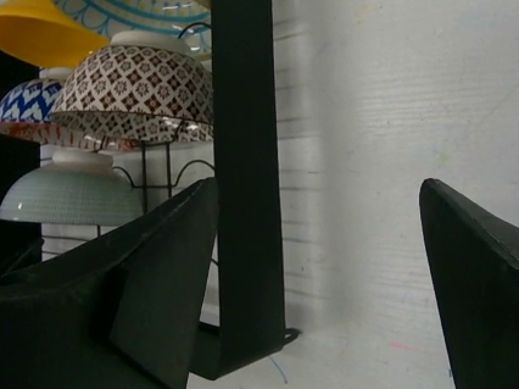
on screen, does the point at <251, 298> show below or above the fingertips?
Below.

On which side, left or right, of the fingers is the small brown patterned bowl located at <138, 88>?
Left.

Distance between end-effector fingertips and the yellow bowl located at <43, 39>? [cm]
About 38.9 cm.

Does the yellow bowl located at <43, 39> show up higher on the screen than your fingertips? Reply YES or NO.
YES.

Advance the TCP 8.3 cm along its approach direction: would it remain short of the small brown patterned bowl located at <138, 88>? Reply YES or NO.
YES.

